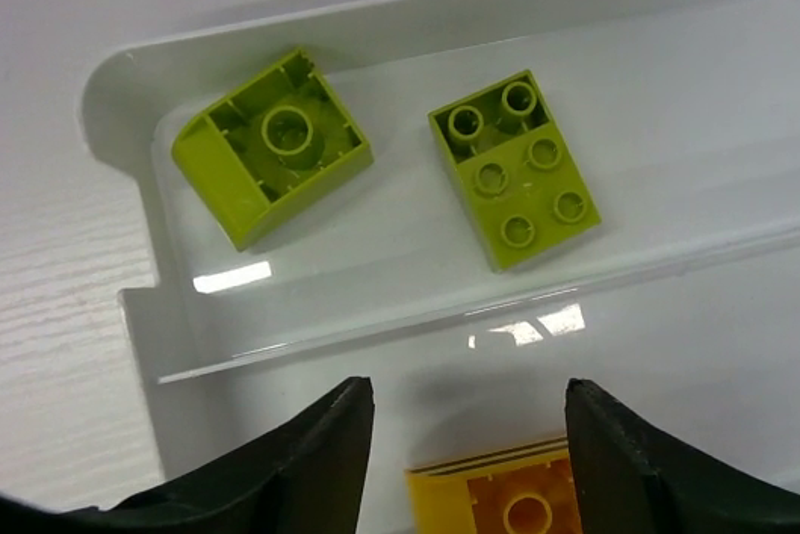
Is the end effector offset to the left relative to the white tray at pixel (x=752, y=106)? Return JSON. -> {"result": true}
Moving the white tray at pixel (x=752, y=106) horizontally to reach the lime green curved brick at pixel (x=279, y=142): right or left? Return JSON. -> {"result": "left"}
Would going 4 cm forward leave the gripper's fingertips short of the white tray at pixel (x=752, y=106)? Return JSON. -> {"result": true}
